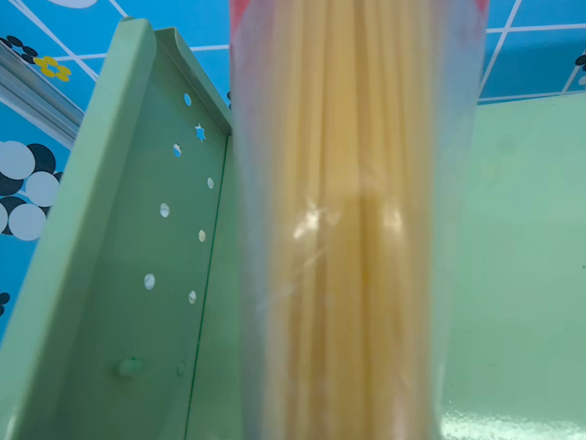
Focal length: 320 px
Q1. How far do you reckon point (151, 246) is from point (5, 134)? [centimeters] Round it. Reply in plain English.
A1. Around 48 centimetres.

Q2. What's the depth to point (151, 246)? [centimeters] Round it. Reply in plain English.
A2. The depth is 14 centimetres.

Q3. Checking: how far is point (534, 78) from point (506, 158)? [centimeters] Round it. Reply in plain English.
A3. Around 31 centimetres.

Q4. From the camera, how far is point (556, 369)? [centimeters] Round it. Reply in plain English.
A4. Approximately 12 centimetres.

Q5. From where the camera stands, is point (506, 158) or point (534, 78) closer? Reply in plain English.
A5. Point (506, 158), by the look of it.

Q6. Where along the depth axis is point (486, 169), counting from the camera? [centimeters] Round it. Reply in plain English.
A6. The camera is 16 centimetres from point (486, 169).

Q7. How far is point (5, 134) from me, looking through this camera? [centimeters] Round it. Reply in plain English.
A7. 49 centimetres, roughly.

